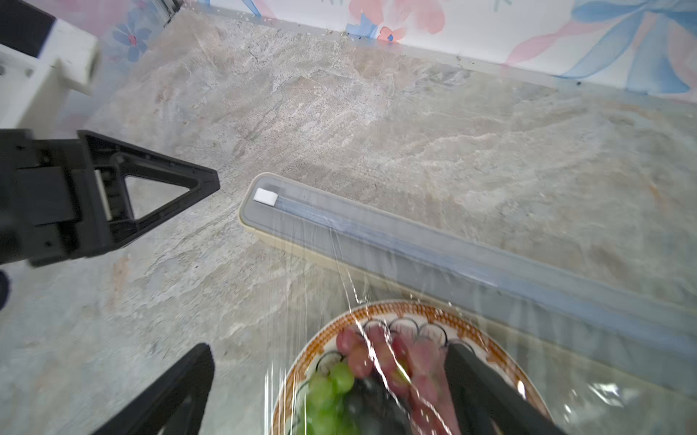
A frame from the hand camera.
Robot self-check: advance 2 inches in gripper direction; still short of the plate at (415, 305)?
Answer:
Yes.
How far do I need to slide sideways to line up with the plate at (415, 305), in inches? Leave out the unit. Count left as positive.
Answer:
-2.7
